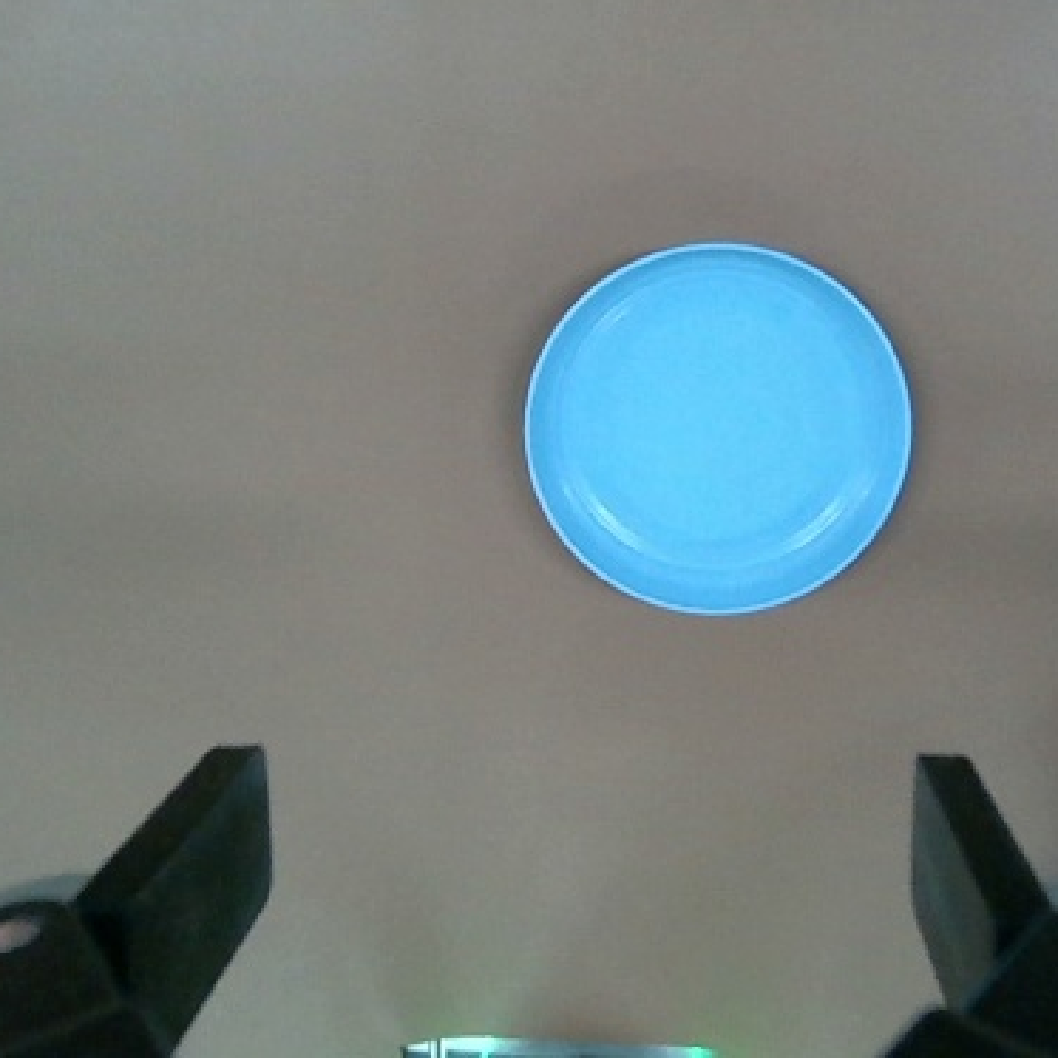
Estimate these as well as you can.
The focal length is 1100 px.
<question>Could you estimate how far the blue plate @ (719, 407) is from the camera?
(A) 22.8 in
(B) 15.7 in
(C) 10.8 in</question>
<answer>A</answer>
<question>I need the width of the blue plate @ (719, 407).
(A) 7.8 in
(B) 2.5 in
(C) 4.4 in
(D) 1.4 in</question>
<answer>A</answer>
